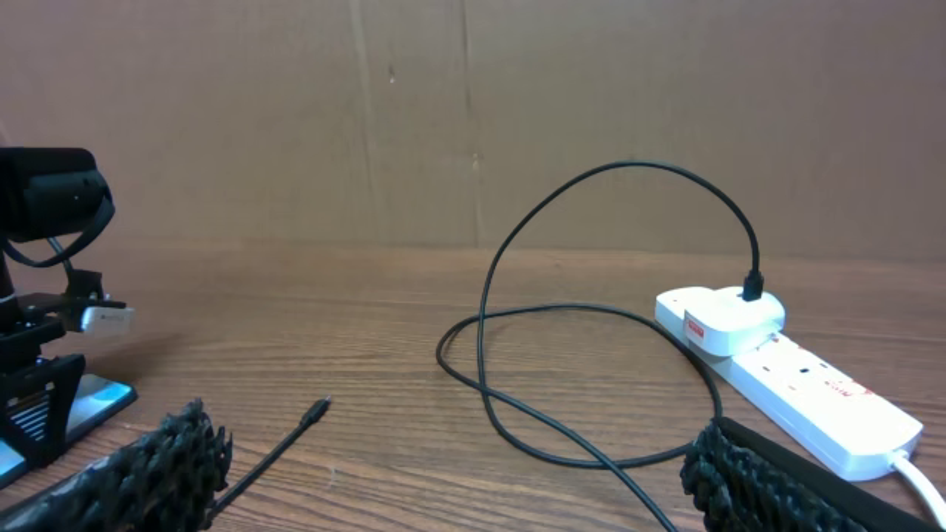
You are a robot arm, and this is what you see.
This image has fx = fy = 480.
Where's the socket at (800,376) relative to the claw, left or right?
right
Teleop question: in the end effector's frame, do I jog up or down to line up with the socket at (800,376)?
down
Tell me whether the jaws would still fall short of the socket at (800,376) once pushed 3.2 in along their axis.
yes
